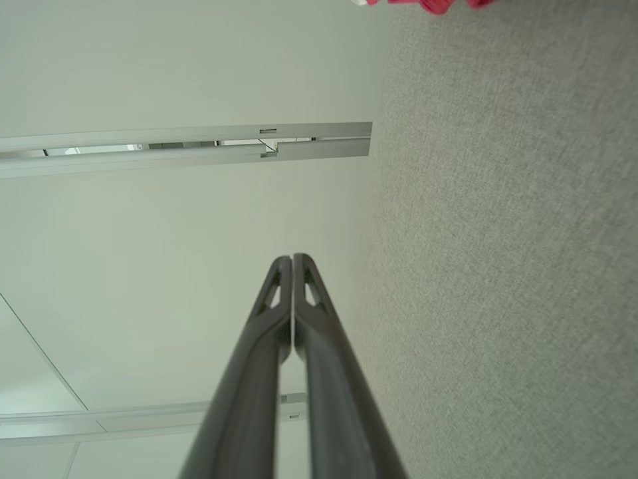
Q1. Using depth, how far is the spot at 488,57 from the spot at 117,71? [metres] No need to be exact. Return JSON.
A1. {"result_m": 0.64}

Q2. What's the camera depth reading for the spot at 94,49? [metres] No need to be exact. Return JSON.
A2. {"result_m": 0.54}

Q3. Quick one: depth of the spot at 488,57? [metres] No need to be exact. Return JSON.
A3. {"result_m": 0.19}

